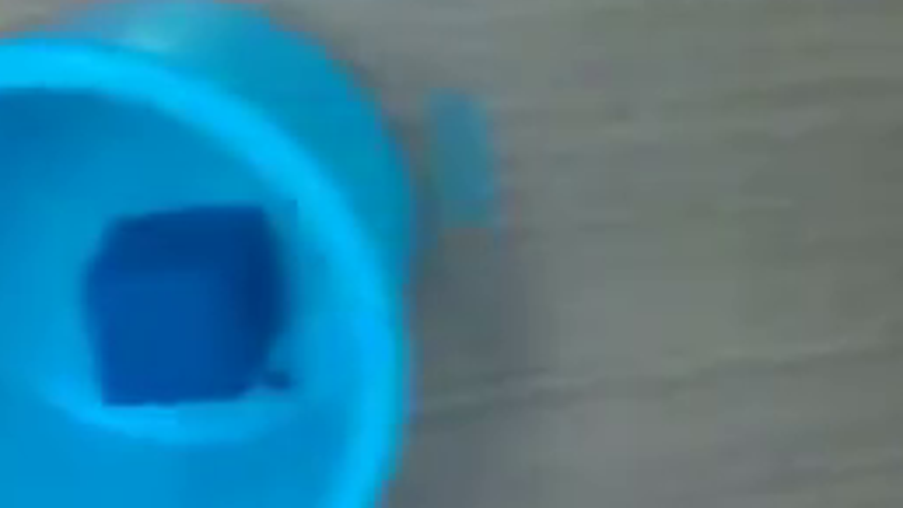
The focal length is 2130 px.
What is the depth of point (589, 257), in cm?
38.6
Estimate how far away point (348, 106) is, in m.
0.358
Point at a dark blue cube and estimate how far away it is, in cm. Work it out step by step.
Location: (183, 285)
Opposite edges: (85, 306), (281, 306)
Size in pixels = 281 - 85 = 196 px
True size ≈ 3.5 cm
Depth = focal length × true size / size in pixels = 2130 × 3.5 / 196 = 38.0 cm
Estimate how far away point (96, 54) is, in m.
0.298
